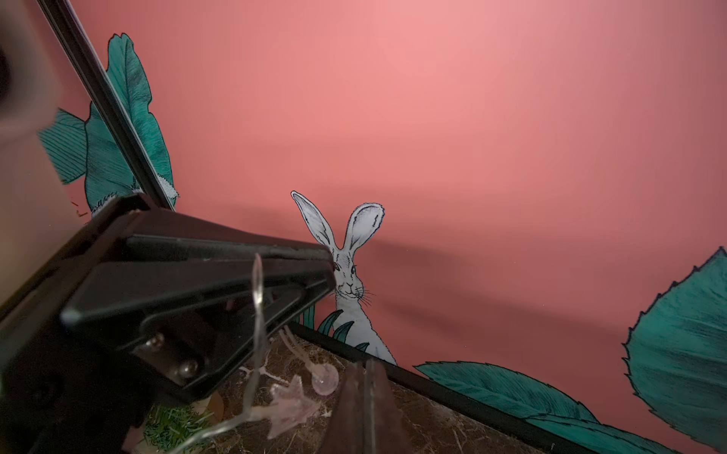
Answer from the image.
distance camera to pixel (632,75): 18cm
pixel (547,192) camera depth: 24cm
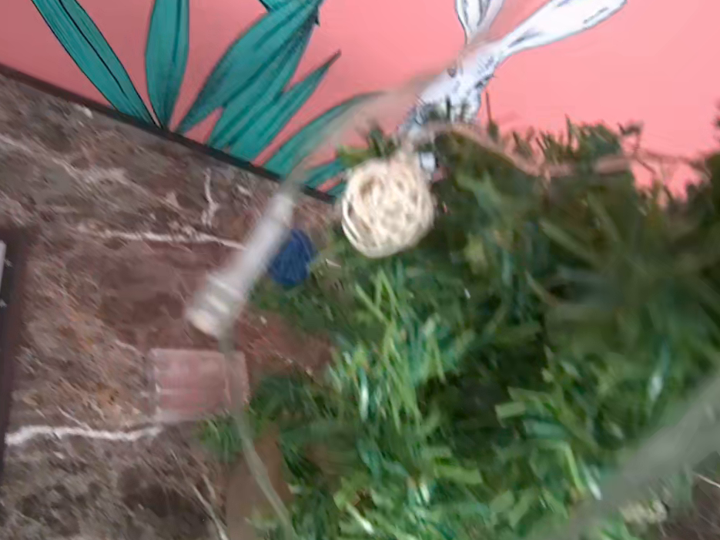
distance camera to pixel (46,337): 35cm
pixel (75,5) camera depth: 46cm
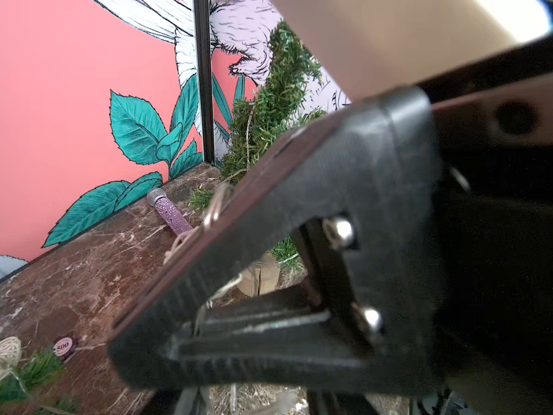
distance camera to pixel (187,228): 54cm
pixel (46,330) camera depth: 36cm
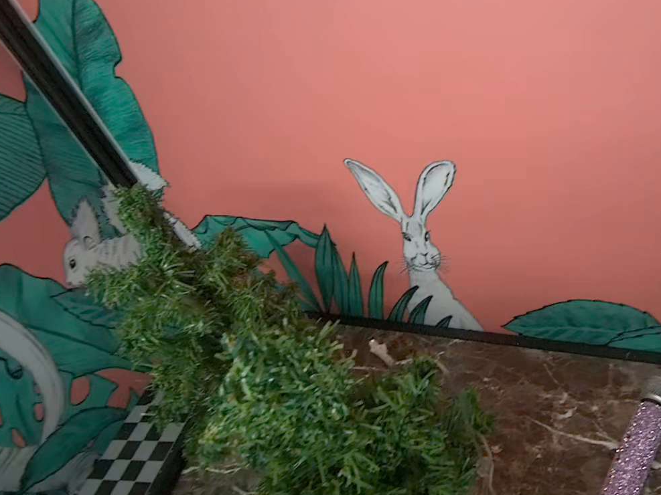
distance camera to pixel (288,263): 89cm
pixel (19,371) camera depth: 81cm
